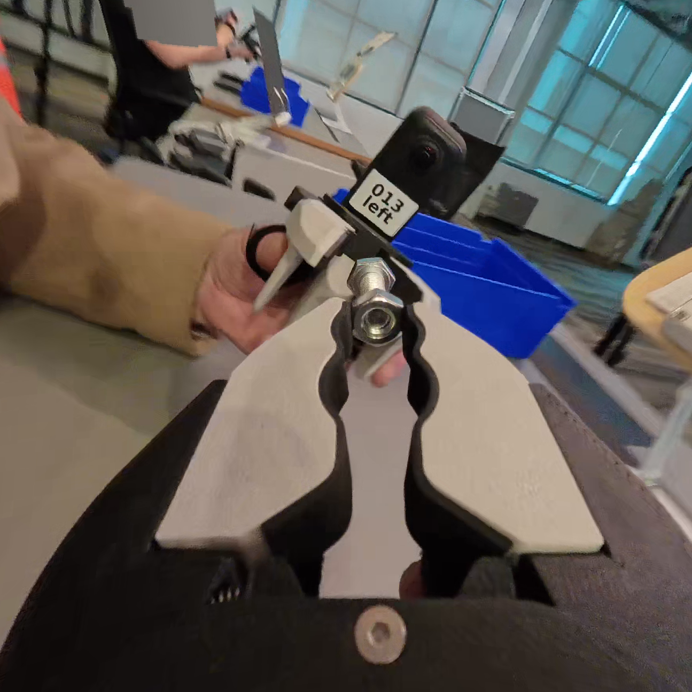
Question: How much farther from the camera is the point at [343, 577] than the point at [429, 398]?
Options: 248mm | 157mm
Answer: 157mm

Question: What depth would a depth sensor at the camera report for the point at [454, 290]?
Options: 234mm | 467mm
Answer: 467mm

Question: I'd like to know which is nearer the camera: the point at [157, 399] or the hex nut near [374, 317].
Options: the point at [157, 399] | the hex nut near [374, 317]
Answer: the hex nut near [374, 317]

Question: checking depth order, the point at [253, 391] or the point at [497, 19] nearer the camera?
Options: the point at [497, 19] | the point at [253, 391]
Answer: the point at [253, 391]

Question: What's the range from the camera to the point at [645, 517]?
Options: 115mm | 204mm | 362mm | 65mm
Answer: 65mm

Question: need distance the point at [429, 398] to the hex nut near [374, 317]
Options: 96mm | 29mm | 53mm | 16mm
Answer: 53mm

